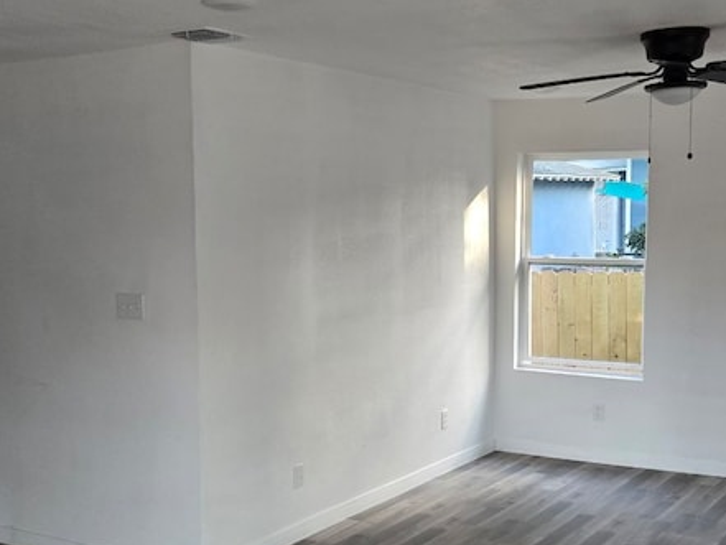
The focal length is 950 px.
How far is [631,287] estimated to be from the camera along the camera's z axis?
643 centimetres

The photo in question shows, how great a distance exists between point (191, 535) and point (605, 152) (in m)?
3.71

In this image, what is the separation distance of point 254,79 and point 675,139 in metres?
2.99

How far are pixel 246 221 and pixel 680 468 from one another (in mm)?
3461

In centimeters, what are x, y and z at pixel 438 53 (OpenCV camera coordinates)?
(36, -104, 458)

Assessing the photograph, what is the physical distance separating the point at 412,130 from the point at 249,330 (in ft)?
6.09

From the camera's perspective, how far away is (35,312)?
184 inches

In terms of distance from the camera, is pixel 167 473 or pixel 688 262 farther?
pixel 688 262

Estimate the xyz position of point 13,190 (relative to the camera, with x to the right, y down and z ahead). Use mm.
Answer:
(-1705, -401, 4680)

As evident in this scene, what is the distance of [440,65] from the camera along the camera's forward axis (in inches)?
194

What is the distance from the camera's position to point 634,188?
20.8ft

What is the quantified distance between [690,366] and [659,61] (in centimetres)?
263

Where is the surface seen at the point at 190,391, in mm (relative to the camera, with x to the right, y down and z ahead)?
(-766, 526, 4214)

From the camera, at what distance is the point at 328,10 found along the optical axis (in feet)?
11.7

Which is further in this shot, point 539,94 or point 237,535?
point 539,94

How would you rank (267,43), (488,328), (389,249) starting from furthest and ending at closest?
(488,328)
(389,249)
(267,43)

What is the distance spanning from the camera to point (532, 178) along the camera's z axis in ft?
22.1

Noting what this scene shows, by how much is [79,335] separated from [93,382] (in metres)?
0.24

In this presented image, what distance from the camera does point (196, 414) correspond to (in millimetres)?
4207

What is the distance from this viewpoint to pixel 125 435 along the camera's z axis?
14.4 feet

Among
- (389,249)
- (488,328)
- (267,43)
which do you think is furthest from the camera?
(488,328)

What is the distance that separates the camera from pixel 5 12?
11.4 feet

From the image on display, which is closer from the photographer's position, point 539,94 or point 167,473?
point 167,473
